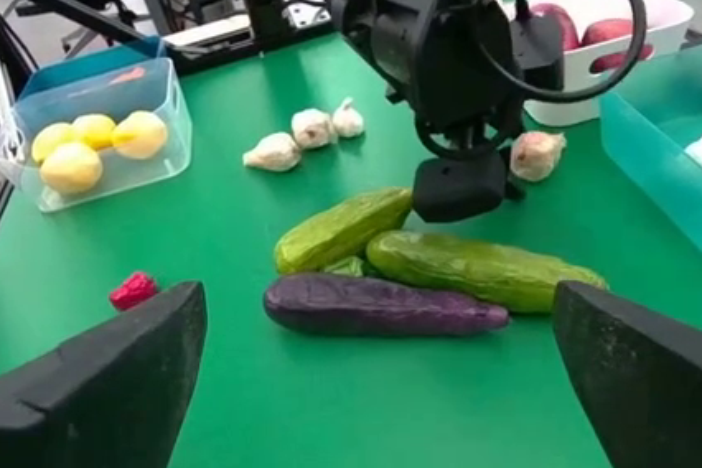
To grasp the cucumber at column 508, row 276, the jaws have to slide right.
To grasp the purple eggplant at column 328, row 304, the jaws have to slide left.
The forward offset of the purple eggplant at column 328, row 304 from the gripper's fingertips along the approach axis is 233 mm.
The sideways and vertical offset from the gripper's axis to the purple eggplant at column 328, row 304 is 16 mm to the left and 132 mm down.
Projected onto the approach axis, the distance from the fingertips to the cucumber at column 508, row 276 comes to 235 mm.
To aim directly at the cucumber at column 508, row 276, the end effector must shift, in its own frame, down.
